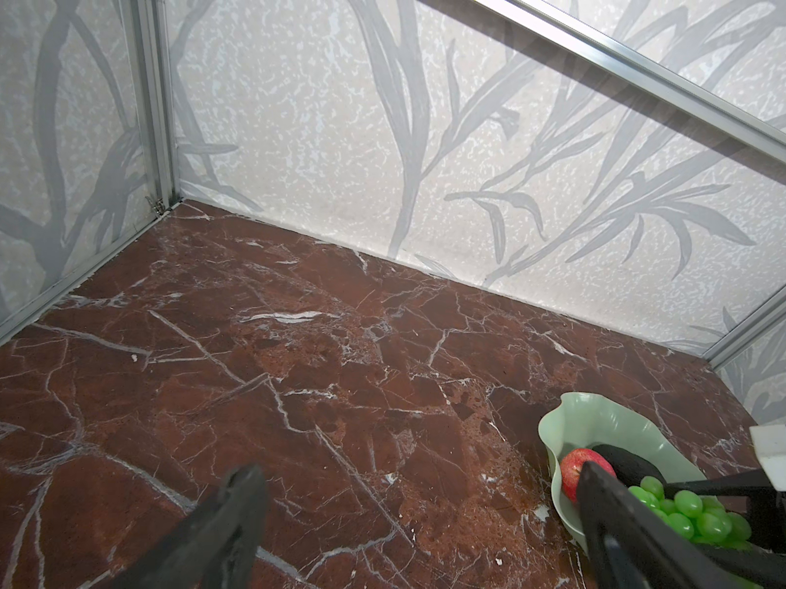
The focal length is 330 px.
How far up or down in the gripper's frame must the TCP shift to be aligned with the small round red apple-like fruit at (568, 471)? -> Down 246 millimeters
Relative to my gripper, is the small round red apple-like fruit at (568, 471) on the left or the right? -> Right
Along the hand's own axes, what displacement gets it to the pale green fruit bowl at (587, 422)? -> Right 213 millimeters, down 233 millimeters, forward 239 millimeters
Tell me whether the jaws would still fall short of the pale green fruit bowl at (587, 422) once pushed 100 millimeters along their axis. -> Yes
